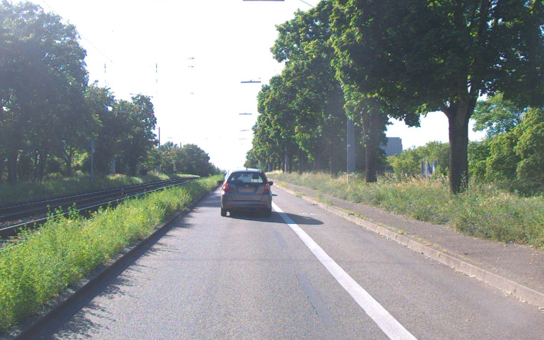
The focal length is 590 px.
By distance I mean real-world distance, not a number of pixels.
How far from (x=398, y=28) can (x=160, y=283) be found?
1339 centimetres

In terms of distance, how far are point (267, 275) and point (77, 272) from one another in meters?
2.77

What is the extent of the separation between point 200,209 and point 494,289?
15009 mm

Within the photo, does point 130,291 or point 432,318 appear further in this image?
point 130,291

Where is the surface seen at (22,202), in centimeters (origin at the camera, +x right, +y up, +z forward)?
(-1099, -135, 2590)

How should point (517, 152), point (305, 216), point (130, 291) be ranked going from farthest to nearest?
point (517, 152)
point (305, 216)
point (130, 291)

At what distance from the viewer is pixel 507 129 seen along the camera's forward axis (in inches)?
2505

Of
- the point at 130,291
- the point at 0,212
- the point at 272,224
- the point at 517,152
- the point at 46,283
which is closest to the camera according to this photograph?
the point at 46,283

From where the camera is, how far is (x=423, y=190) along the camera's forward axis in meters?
19.9

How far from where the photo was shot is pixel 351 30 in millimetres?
17910

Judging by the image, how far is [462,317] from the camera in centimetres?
641

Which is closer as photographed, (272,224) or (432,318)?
(432,318)

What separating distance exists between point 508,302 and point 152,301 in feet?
14.1

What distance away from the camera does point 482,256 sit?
10.2 meters

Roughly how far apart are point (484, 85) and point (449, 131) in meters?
2.66

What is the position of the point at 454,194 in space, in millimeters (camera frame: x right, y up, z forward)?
(5552, -700, 18293)

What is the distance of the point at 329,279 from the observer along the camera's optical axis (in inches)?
333

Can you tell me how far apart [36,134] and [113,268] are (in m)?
46.4

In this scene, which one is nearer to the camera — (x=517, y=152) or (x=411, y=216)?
(x=411, y=216)

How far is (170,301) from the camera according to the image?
6787mm

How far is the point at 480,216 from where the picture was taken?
44.8 ft

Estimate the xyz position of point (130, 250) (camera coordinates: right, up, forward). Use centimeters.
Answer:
(-239, -129, 997)

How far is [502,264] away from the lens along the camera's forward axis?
9355mm
